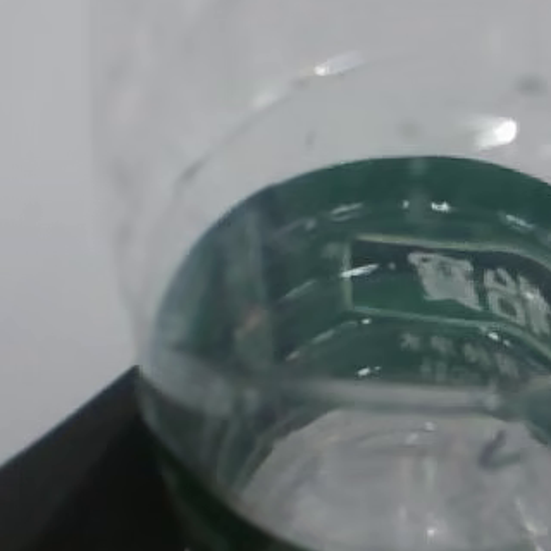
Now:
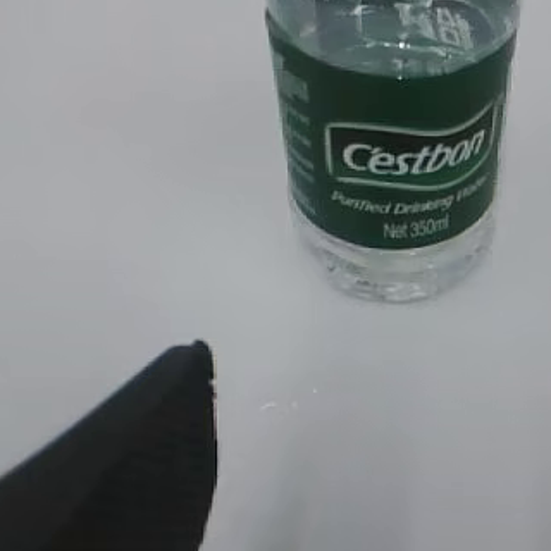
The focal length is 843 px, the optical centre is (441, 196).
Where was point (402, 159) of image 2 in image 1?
out of view
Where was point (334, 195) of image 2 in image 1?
out of view
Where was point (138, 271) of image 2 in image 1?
out of view
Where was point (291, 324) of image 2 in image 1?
out of view
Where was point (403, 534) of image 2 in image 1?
out of view
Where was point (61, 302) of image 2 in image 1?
out of view
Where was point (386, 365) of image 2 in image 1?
out of view
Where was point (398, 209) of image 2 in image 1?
out of view
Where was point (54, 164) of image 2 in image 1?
out of view
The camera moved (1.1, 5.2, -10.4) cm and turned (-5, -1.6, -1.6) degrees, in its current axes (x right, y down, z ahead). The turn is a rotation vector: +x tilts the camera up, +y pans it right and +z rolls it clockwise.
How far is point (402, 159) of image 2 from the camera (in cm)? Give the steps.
Same point in image 1: out of view, so can't triangulate
Estimated depth ~ 19.5 cm
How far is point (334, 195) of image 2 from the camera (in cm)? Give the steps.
Same point in image 1: out of view, so can't triangulate
Estimated depth ~ 20.8 cm
